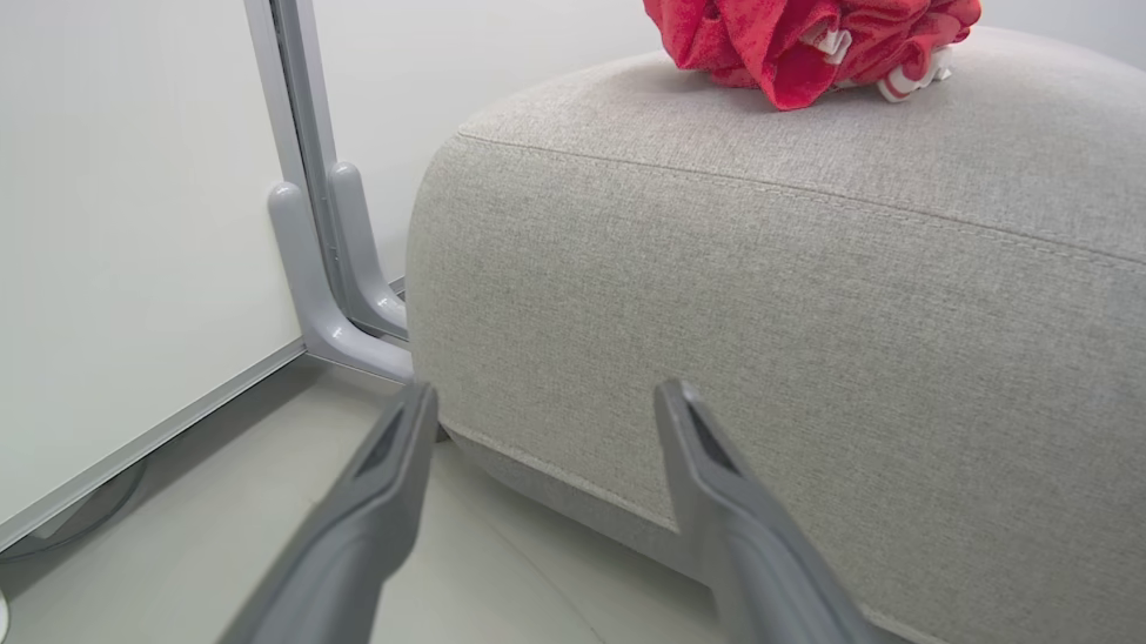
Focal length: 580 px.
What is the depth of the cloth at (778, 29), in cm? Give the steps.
Actual size ≈ 16.2 cm
Edge pixels: (659, 29), (969, 29)
Apparent size = 969 - 659 = 310 px
Depth = focal length · actual size / apparent size = 580 · 16.2 / 310 = 30.3 cm
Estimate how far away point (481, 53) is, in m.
0.75
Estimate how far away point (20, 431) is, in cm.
40.6
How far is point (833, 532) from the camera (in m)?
0.31
